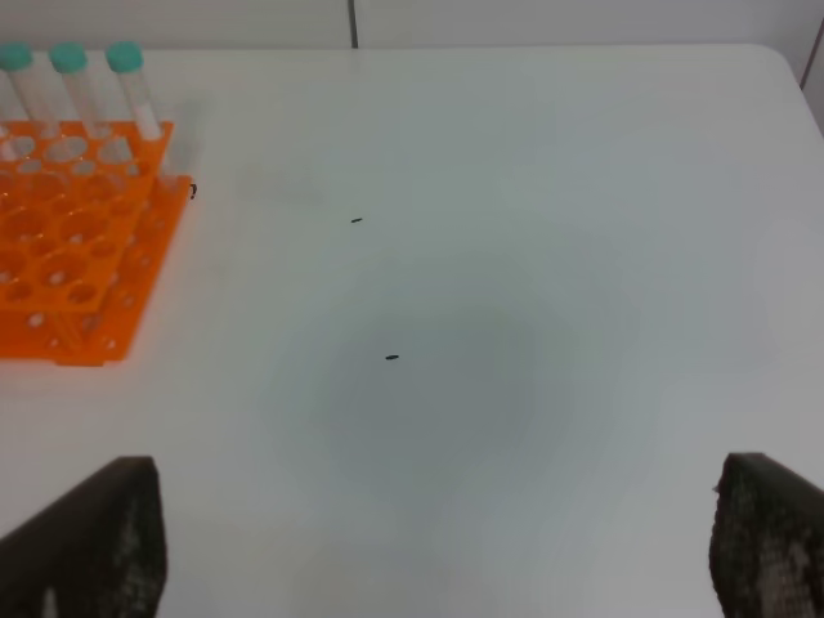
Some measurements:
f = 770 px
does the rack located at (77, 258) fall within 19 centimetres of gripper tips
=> No
